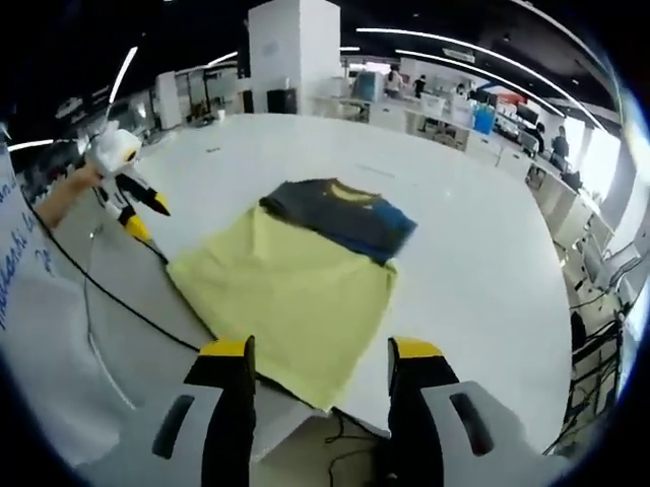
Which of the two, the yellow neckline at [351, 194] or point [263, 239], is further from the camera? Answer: The yellow neckline at [351, 194] is the farther one.
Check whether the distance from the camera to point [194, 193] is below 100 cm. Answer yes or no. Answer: Yes.
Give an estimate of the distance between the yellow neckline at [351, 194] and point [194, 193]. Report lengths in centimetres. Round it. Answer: 44 cm
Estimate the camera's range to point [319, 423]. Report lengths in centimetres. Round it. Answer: Point [319, 423] sits about 18 cm away.
